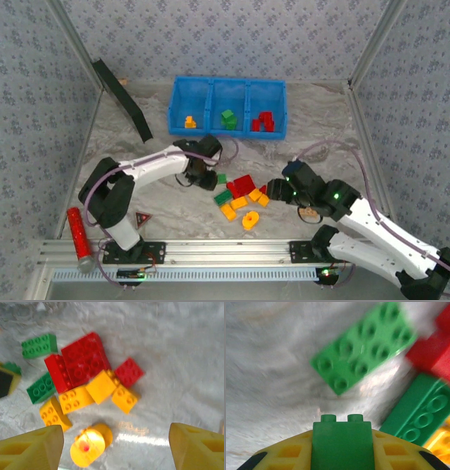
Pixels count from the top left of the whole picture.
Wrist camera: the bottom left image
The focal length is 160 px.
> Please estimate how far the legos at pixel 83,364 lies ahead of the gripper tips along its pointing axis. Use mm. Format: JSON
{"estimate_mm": 160}
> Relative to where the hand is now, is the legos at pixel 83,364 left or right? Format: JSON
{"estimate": "left"}
